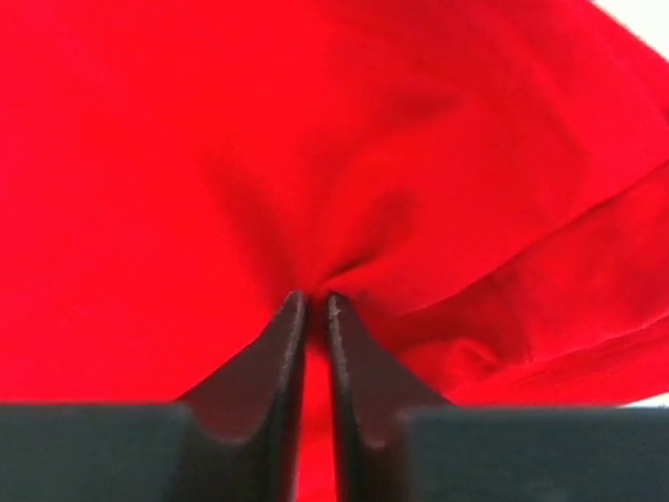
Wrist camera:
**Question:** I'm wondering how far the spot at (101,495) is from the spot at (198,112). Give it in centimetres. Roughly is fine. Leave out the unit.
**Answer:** 14

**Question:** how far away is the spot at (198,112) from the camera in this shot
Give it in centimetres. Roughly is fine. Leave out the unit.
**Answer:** 16

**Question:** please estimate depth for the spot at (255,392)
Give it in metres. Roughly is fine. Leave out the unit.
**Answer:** 0.08

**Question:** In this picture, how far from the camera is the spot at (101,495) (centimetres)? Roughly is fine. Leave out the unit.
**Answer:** 3

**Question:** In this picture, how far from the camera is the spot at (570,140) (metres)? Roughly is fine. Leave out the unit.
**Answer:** 0.14

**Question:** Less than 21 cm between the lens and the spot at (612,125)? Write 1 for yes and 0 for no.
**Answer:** 1

